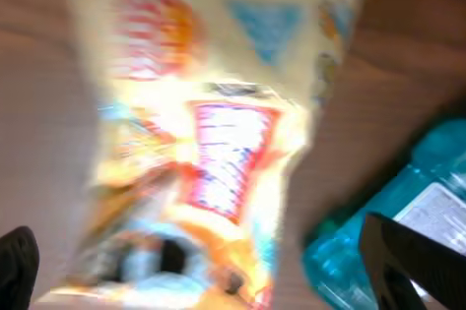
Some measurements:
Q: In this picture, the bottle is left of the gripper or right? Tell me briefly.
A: Compared with the jaws, the bottle is off to the right.
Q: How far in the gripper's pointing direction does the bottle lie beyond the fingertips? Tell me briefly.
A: The gripper's remaining advance to be level with the bottle is 0.070 metres.
